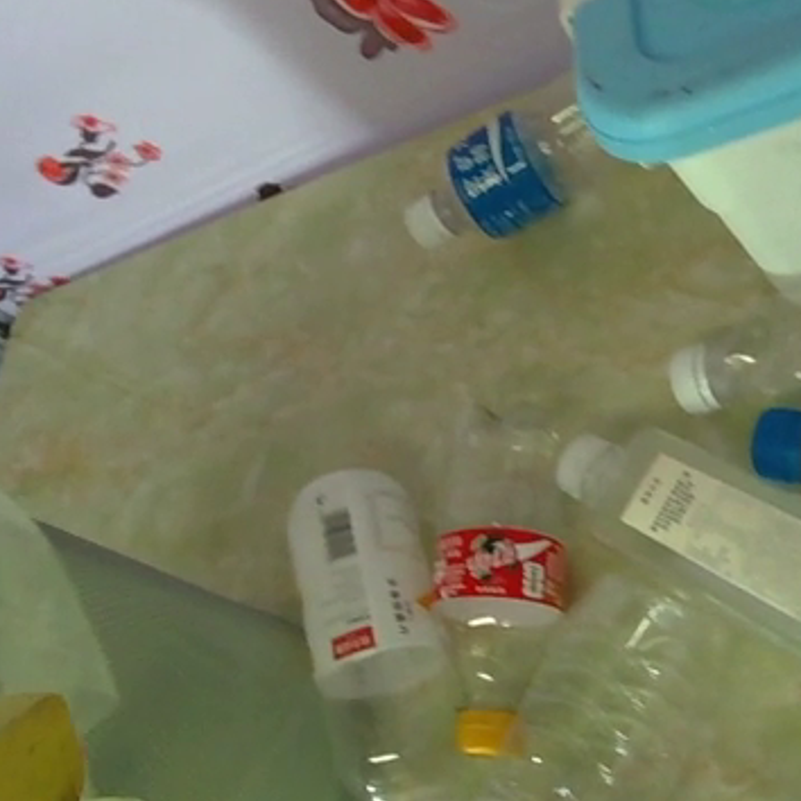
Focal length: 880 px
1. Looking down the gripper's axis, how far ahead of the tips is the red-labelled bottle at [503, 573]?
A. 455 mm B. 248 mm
B. 248 mm
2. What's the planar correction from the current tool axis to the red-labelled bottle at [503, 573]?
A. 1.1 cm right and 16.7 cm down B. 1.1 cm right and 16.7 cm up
A. 1.1 cm right and 16.7 cm down
